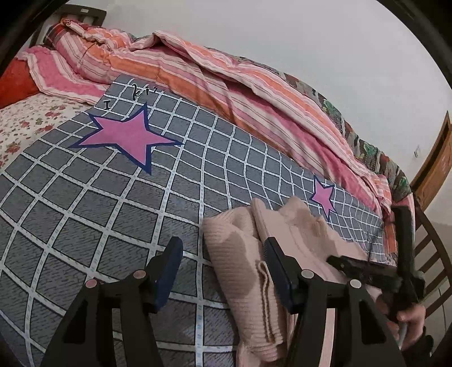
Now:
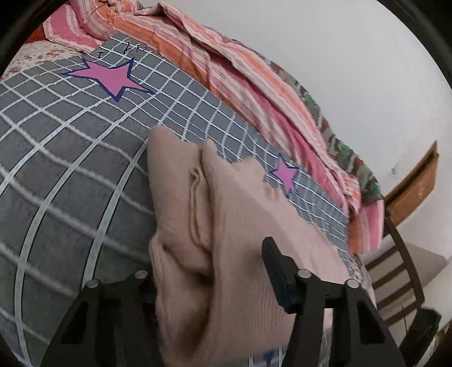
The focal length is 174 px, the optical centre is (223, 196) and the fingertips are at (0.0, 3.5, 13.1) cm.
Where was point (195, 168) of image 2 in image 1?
[262, 264]
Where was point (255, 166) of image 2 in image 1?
[298, 205]
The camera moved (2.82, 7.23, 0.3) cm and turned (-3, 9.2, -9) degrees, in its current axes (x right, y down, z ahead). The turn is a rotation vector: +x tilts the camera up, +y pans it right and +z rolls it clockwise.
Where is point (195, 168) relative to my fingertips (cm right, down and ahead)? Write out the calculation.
Same point in image 1: (262, 264)
Lens distortion: small
Without the rotation = (262, 264) rotated by (3, -9.2, 9) degrees = (223, 256)
Parallax in y = 256 - 168 = 88 px
Pixels from centre = 256 - 196 = 60 px
Depth = (focal length · move down - pixels from centre · move ahead) / parallax = (174 · 7.23 - 60 · 0.3) / 88 = (1258.02 - 18) / 88 = 1240.02 / 88 = 14.1 cm
Right of the camera = (x - centre x) · depth / focal length = (195 - 223) · 14.1 / 174 = -2.3 cm
Down from the camera = (y - centre y) · depth / focal length = (168 - 196) · 14.1 / 174 = -2.3 cm
Offset = (right, down, depth) - fingertips = (-2.3, -2.3, 14.1) - (0.0, 3.5, 13.1) = (-2.3, -5.8, 1.0) cm
Between the fingers? no
